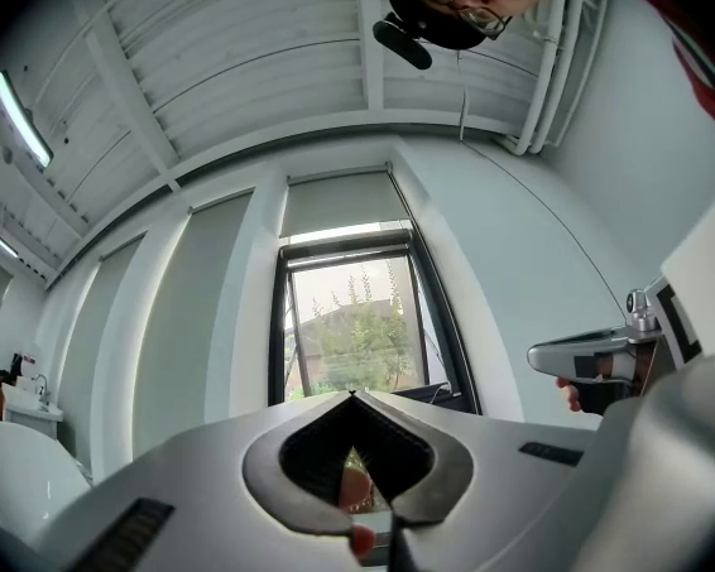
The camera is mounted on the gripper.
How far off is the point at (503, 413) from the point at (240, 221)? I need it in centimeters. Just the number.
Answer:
155
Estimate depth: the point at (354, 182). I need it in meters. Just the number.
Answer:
1.21
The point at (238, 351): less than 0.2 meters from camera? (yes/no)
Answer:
No.
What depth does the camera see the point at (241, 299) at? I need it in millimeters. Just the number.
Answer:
557
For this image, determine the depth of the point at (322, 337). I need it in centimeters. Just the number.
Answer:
100
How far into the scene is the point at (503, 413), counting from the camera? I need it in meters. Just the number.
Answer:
0.40
